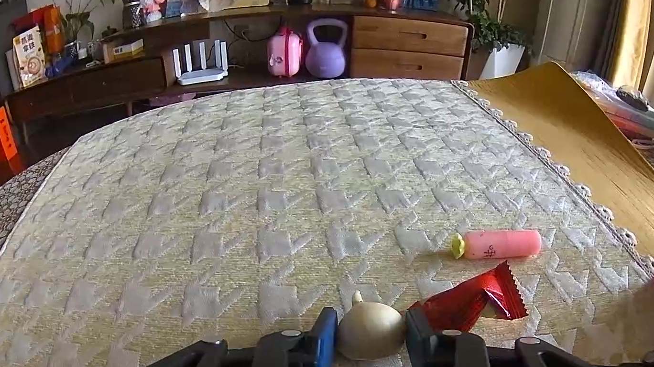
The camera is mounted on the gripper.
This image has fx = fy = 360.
> If you read the image row by row starting at the bottom edge, which of the pink tube or the red wrapper comes up first?
the red wrapper
> If this photo were rotated 180 degrees, would the pink tube end up left of centre?
yes
> With the least rotation, the arm should get the red wrapper off the edge of the image. Should the camera yaw left or right?
left
